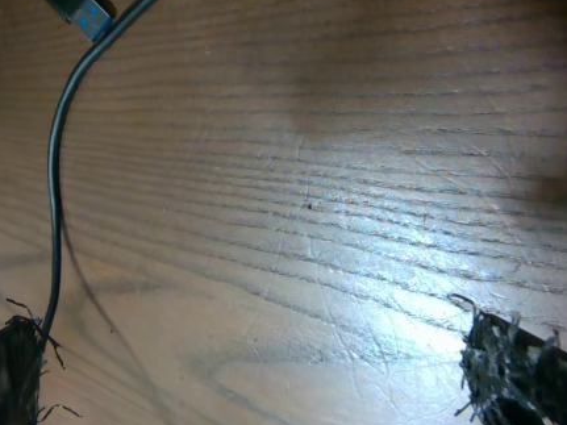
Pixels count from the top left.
For this photo, is the spot at [280, 224] or the spot at [215, 362] closer to the camera?
The spot at [280, 224]
For this photo, is the spot at [186, 169] or the spot at [463, 315] closer to the camera?
The spot at [463, 315]
For this photo, is the spot at [200, 323] or the spot at [69, 307] closer to the camera?
The spot at [200, 323]
Let me know the depth of the spot at [522, 63]. I need it in centimetres.
~10.5cm
